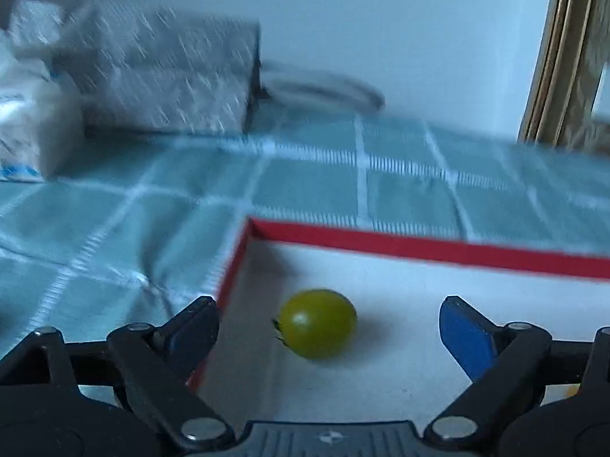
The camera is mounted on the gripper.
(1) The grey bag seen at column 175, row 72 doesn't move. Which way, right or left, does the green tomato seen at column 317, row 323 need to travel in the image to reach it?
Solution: Left
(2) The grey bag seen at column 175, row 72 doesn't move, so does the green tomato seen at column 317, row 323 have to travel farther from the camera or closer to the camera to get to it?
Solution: Farther
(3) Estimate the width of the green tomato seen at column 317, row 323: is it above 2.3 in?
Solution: No
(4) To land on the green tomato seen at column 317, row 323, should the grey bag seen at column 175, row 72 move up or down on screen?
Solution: Down
